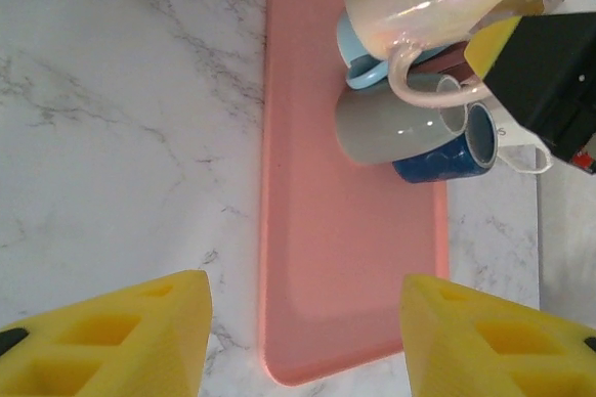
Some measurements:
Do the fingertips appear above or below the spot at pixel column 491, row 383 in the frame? Above
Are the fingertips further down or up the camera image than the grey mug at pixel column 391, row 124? Down
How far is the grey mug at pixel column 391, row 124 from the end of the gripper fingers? 27.8 cm
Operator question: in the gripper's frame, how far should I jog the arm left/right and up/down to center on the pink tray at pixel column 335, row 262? Right by 2.5 cm, down by 18.7 cm
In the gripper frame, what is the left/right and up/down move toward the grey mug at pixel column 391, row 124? Right by 7.3 cm, down by 6.8 cm
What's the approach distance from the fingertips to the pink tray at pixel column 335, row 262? 21.3 cm
